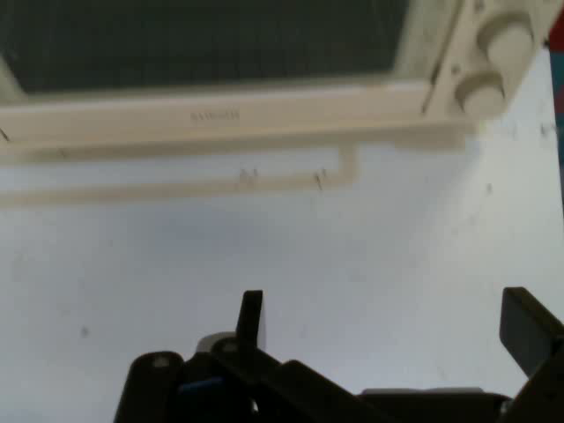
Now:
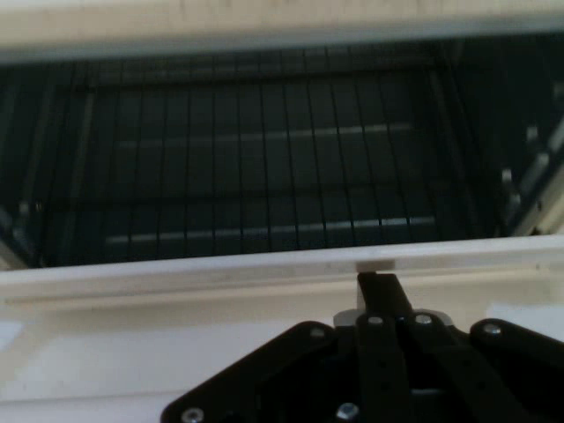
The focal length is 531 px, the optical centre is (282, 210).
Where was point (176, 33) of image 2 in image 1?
out of view
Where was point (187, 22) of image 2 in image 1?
out of view
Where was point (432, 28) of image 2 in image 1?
out of view
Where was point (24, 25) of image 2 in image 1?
out of view
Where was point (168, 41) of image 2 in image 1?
out of view
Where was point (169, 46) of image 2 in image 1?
out of view
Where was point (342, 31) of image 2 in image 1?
out of view
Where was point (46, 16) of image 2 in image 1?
out of view
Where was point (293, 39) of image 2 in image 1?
out of view
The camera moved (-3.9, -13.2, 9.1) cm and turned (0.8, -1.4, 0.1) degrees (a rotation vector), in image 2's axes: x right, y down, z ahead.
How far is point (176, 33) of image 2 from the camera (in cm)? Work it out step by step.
Match in image 1: out of view, so can't triangulate
Depth by eye ≈ 20.6 cm
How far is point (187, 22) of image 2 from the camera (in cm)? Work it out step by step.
Match in image 1: out of view, so can't triangulate
Depth by eye ≈ 20.3 cm
